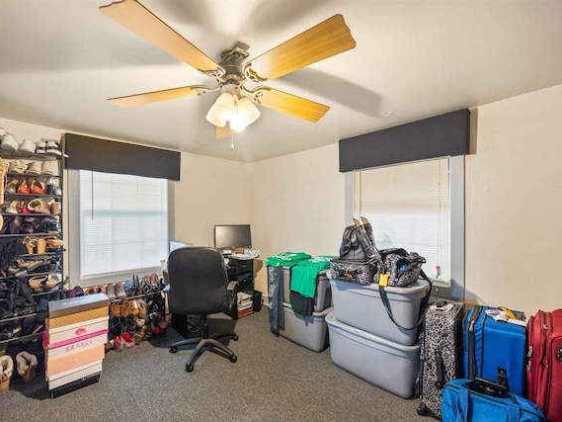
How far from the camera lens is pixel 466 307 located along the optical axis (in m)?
2.31

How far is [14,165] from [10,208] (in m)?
0.38

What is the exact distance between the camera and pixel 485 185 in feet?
7.39

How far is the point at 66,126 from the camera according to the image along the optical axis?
2530 millimetres

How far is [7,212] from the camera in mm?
2114

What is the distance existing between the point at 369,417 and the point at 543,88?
263cm

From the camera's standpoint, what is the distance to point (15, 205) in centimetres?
218

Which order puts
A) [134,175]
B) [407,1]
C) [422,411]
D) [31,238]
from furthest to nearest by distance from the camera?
[134,175] > [31,238] > [422,411] > [407,1]

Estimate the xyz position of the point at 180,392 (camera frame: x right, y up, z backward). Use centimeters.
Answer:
(-77, -138, -196)

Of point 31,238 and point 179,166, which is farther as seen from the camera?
point 179,166

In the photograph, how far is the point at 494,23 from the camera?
129cm

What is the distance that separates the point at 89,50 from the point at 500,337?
2.89 metres

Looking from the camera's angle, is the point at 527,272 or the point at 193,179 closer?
the point at 527,272

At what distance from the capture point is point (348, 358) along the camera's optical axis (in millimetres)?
2280

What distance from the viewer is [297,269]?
2719 mm

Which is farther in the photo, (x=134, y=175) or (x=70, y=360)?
(x=134, y=175)

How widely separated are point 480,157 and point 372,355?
1.86 meters

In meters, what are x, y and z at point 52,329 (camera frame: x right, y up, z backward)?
(-1.72, -0.89, -1.90)

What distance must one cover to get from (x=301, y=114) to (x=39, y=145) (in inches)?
97.2

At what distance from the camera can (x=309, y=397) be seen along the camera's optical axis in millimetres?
1962

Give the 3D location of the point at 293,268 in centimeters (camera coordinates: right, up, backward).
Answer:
(13, -60, -276)

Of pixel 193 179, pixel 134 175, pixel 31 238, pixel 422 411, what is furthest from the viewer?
pixel 193 179

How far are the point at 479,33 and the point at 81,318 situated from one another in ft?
10.5
